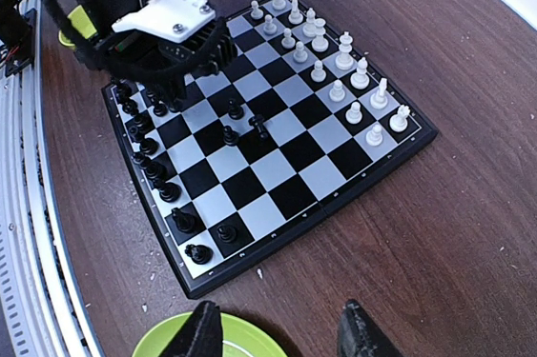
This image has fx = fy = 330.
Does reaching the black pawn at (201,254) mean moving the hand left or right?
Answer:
Left.
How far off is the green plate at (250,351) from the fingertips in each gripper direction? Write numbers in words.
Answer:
Left by twenty-one millimetres, down by one hundred sixty-seven millimetres, forward by eighty millimetres.
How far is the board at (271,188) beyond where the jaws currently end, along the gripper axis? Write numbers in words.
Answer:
One hundred eighty-five millimetres.
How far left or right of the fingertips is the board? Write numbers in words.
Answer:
Left by four millimetres.
